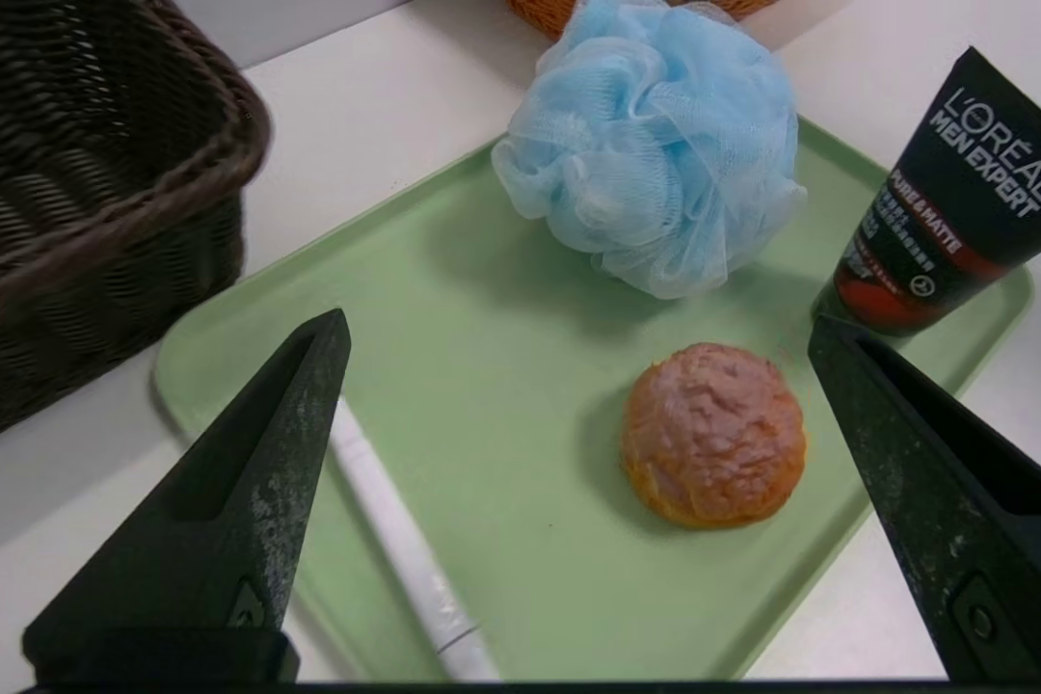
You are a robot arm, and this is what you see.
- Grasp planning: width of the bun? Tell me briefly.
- About 6.9cm across.
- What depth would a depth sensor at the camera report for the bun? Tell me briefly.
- Estimated at 22.0cm.
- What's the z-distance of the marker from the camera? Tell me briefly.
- 23.7cm.
